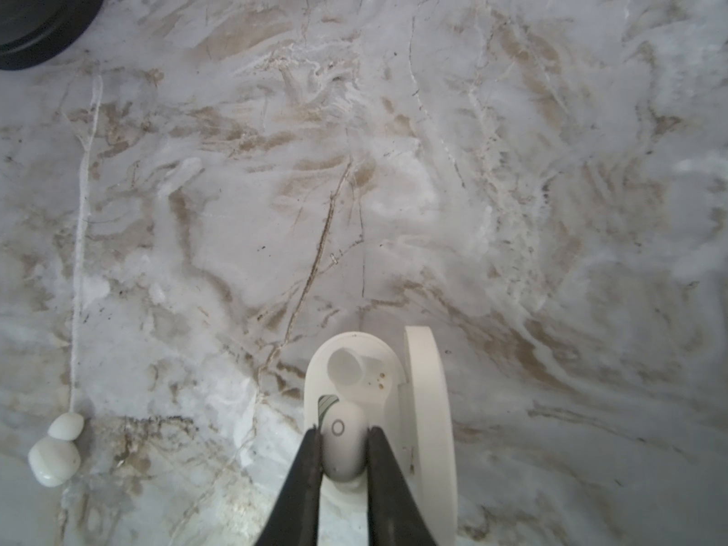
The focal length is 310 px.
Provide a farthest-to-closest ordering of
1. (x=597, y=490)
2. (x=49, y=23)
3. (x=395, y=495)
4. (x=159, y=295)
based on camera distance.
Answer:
(x=49, y=23)
(x=159, y=295)
(x=597, y=490)
(x=395, y=495)

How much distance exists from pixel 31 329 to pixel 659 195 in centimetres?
31.2

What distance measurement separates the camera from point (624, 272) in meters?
0.14

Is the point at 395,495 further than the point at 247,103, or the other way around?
the point at 247,103

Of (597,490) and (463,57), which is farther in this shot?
(463,57)

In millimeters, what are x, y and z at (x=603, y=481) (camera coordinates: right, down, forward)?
(90, 73, 121)

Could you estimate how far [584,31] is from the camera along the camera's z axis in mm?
158

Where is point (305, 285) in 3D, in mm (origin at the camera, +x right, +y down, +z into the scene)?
(-29, 5, 145)

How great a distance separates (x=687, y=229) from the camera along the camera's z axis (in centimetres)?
13.6

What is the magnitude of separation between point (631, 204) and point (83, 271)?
0.889 feet

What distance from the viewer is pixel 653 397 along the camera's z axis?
125 mm

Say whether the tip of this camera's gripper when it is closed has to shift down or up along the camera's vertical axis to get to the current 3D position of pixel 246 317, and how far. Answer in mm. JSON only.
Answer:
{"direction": "up", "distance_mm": 30}

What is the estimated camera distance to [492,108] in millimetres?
154

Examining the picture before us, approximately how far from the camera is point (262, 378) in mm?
139

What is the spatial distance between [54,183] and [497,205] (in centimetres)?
24.9

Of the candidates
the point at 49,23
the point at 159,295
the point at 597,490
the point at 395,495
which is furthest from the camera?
the point at 49,23

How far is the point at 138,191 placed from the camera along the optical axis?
16.4 centimetres

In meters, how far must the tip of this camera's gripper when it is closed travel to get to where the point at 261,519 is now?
0.07

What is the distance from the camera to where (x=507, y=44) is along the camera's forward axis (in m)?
0.16

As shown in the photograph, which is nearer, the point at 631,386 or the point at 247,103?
the point at 631,386

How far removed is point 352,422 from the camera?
0.09m

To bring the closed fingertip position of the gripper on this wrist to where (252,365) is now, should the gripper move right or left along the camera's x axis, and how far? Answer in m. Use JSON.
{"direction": "left", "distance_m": 0.047}

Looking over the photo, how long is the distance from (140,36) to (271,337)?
0.20 metres

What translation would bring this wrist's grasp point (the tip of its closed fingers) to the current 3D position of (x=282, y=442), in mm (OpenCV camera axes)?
(-30, 19, 37)

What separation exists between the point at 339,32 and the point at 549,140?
0.409 feet

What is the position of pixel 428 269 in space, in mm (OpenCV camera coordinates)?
(29, -1, 142)

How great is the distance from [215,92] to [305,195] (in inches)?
3.36
